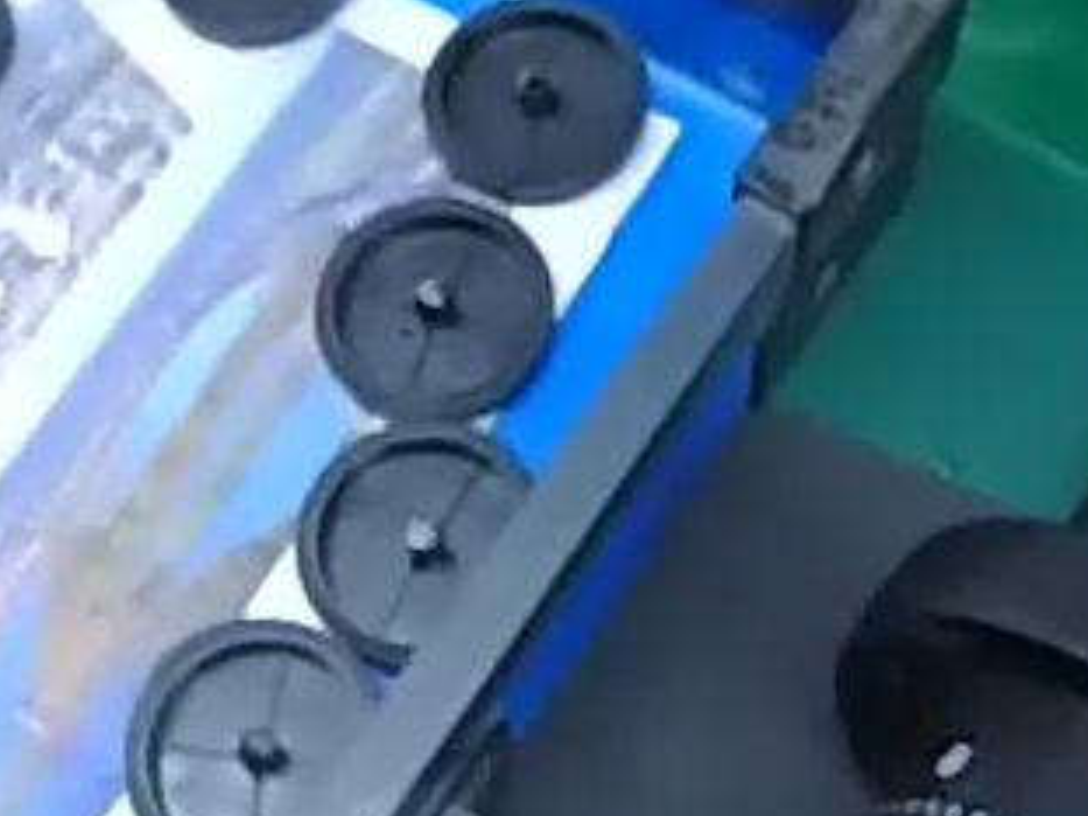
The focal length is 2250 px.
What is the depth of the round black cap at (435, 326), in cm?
51.9
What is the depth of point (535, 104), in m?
0.542
